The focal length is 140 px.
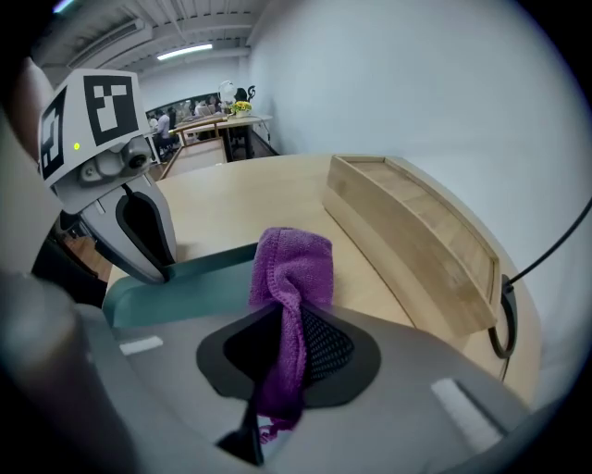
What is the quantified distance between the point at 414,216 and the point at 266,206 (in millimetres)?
188

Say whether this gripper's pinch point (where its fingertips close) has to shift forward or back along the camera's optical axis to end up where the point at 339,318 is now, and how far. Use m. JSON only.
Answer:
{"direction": "back", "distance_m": 0.034}

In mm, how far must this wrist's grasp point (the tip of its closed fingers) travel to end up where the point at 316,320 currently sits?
35

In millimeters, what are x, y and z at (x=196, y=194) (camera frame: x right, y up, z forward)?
(-186, 73, 228)

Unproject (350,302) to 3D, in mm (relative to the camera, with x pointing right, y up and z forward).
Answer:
(56, -70, 127)

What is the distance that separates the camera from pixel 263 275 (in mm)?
115

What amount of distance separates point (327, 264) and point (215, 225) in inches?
6.32

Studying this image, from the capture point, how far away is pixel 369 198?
0.130 metres

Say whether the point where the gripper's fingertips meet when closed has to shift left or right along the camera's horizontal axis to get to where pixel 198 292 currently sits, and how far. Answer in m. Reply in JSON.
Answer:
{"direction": "left", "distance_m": 0.091}

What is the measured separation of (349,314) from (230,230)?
0.549ft

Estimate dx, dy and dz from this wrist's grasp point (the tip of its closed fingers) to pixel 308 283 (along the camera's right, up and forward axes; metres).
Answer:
(0.019, 0.011, 0.005)

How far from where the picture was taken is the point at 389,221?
4.53 inches

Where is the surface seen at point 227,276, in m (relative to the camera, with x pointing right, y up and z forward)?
(-0.071, -0.045, 0.134)

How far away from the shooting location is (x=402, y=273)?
113 millimetres

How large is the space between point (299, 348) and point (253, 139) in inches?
137.76

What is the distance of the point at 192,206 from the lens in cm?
20.6

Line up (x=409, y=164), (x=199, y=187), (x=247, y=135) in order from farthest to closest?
1. (x=247, y=135)
2. (x=409, y=164)
3. (x=199, y=187)

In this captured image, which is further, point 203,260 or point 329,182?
point 329,182

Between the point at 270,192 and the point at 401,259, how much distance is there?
0.217 m

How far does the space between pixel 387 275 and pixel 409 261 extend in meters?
0.035

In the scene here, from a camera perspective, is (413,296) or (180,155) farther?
(180,155)

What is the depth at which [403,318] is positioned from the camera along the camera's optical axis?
113 millimetres

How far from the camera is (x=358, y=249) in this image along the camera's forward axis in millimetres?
169

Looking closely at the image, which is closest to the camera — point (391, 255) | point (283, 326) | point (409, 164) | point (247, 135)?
point (283, 326)

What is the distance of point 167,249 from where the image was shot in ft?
0.390

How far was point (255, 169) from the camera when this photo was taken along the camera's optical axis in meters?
0.295

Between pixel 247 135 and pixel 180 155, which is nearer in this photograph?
pixel 180 155
